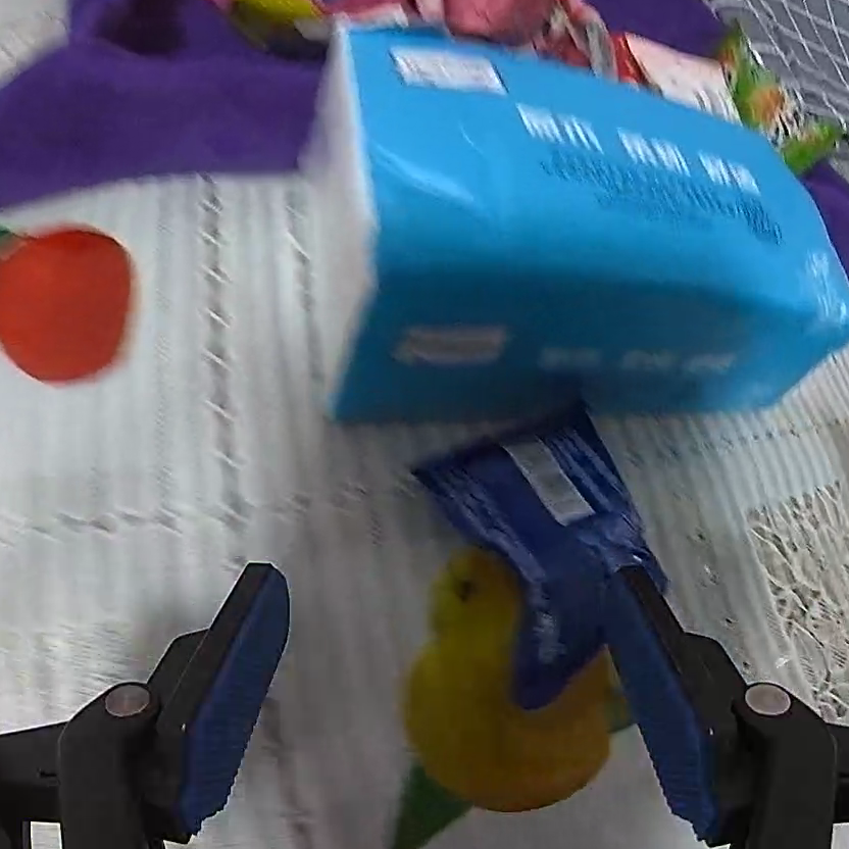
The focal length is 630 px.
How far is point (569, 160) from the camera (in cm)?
13.0
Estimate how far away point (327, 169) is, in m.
0.149
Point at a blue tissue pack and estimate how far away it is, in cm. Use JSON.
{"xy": [534, 234], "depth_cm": 11.8}
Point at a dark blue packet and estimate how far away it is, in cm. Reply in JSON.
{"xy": [539, 492], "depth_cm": 14.0}
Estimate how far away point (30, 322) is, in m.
0.134
